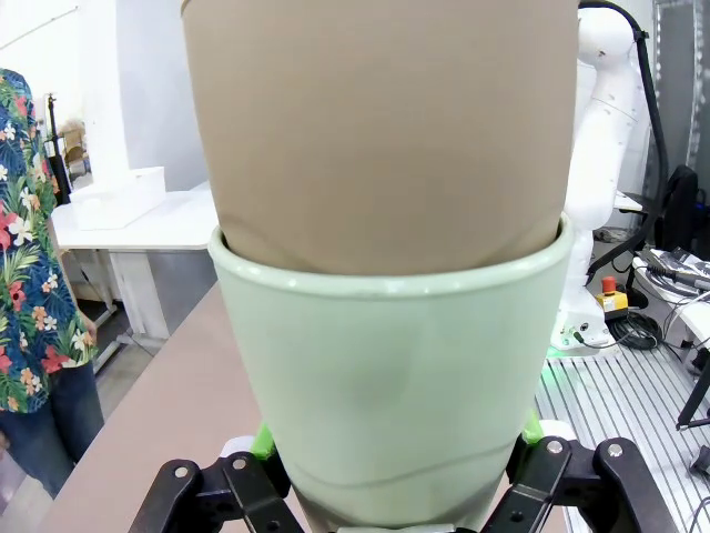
Query: i need the depth for the mint cup at (388, 389)
Measure in centimetres. Number only.
Result: 6.9
Query: Tell me how far into the scene the tan cup at (382, 122) sits, measured from the camera. Measure in centimetres. Number only.
Result: 5.4
Query: Estimate the distance that separates the surface at (310, 469) and the mint cup at (388, 389). Measure in centimetres. Number only.
Result: 3.6
Query: Depth ordering question: the surface at (310, 469) in front of the surface at (160, 332) relative to the camera?
Result: Yes
Query: i need the depth for the surface at (102, 328)
Measure in centimetres. Number only.
Result: 219.8
Query: Distance between the tan cup at (382, 122) and the surface at (470, 440) please
Measure in centimetres. Number only.
Result: 6.5
